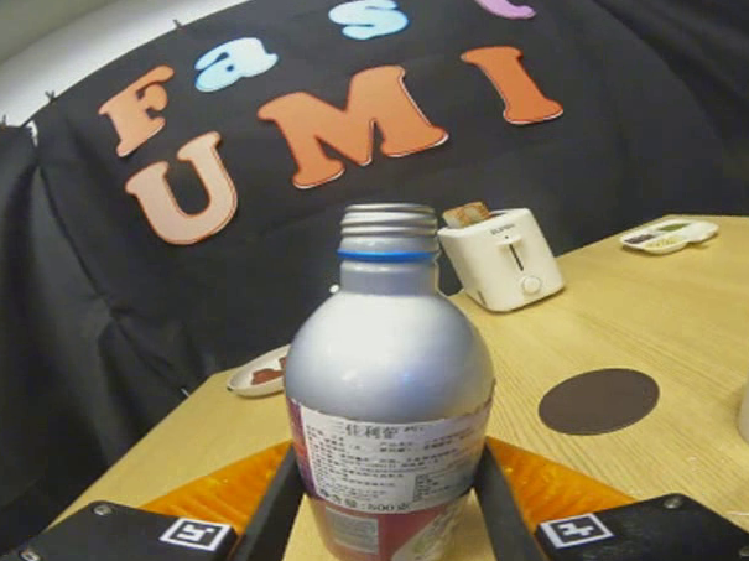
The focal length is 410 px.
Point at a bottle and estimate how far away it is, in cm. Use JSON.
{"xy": [388, 399], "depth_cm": 9.6}
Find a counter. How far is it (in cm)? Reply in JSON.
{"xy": [687, 311], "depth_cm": 31.7}
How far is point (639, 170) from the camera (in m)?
0.796
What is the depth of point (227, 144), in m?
0.868
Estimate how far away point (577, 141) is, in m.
0.800
